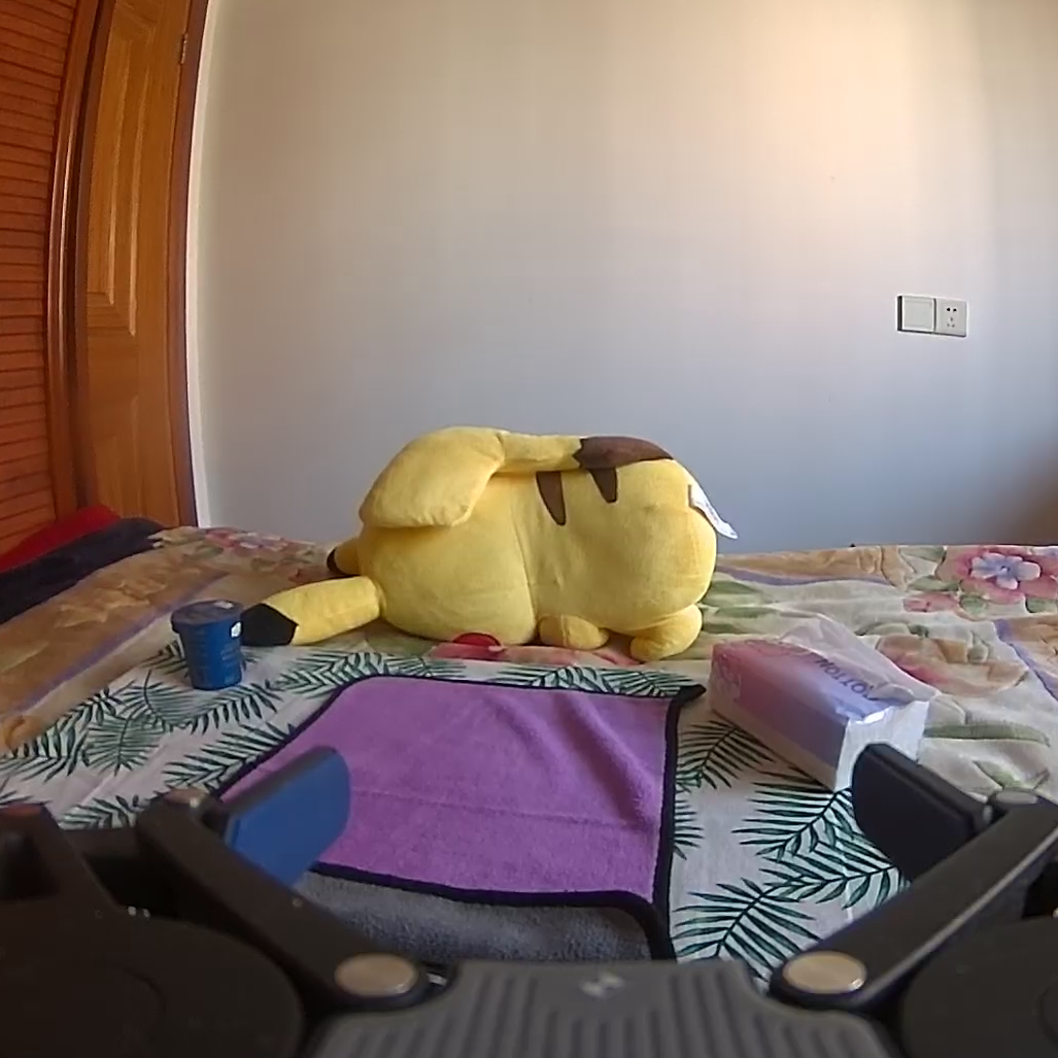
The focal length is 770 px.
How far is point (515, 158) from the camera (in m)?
1.638
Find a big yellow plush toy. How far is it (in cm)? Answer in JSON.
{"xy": [562, 541], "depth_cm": 78.2}
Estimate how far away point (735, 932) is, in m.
0.352
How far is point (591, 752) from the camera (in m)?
0.530
